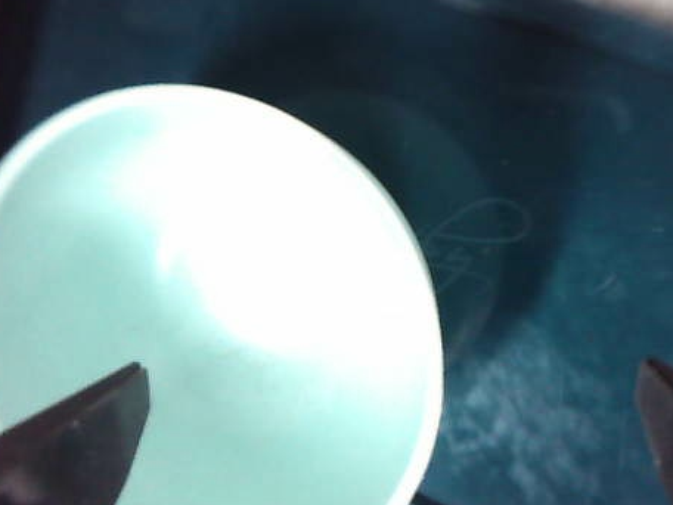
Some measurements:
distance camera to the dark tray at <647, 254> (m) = 0.171
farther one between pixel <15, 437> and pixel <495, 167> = pixel <495, 167>
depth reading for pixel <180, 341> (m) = 0.219
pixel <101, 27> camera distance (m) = 0.209
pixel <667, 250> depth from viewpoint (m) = 0.169
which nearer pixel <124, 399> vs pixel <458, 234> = pixel <124, 399>
